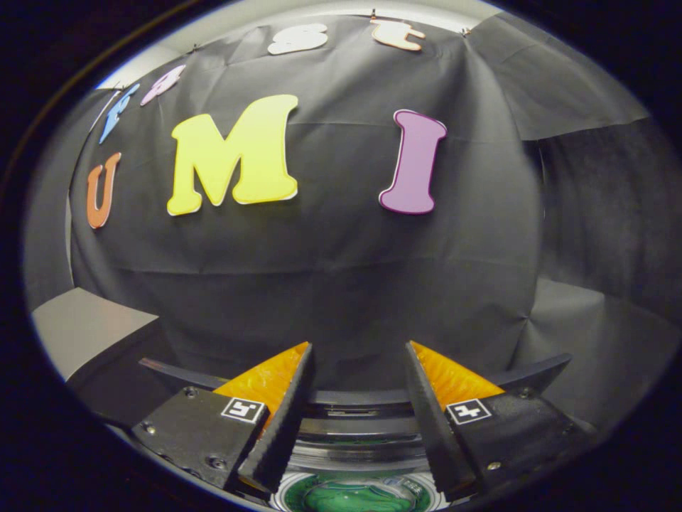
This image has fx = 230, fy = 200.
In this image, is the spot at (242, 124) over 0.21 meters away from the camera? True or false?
True.

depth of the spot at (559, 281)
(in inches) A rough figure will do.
I'd estimate 13 inches.

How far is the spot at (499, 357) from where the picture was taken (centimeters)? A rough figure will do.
The spot at (499, 357) sits about 46 centimeters away.

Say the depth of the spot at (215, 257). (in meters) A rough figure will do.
Depth: 0.51 meters.

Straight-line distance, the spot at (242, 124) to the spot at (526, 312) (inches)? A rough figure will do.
Best guess: 34 inches.

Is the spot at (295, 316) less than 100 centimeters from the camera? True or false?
True.

